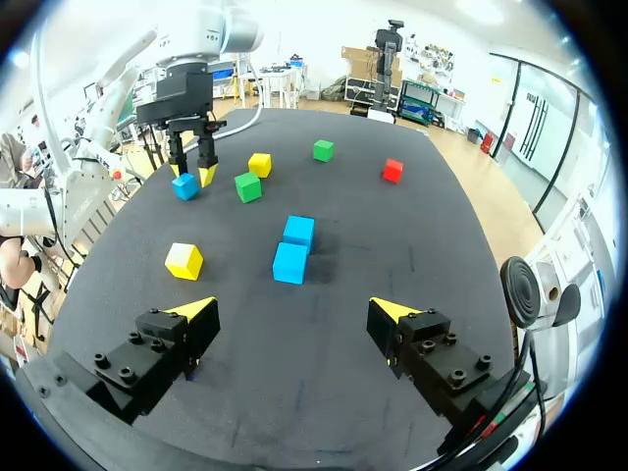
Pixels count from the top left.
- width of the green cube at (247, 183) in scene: 3.7 centimeters
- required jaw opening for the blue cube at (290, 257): 3.0 centimeters
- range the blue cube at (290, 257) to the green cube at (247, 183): 13.5 centimeters
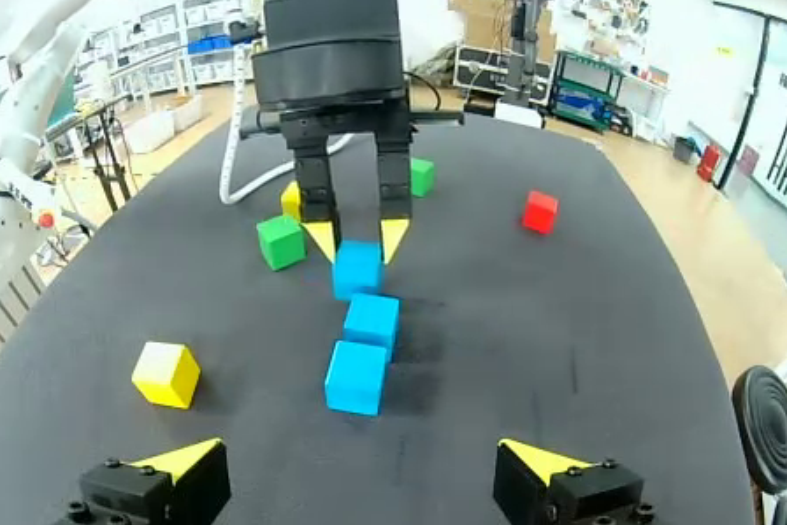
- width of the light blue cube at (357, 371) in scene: 3.0 centimeters
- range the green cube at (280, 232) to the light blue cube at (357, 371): 14.2 centimeters
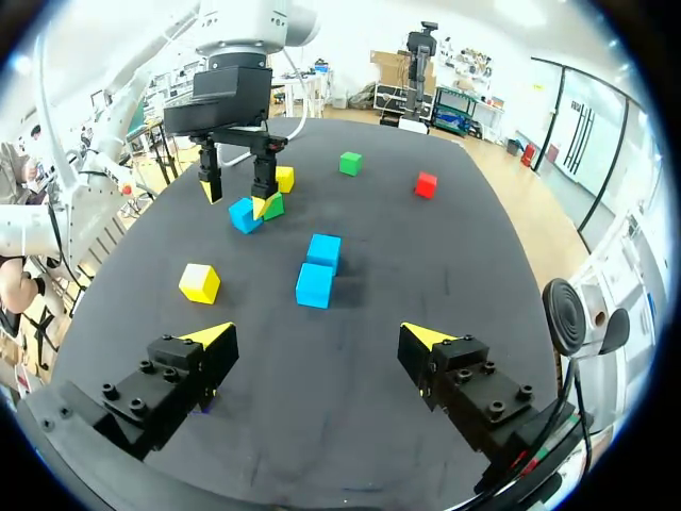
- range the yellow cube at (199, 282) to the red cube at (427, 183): 34.6 centimeters
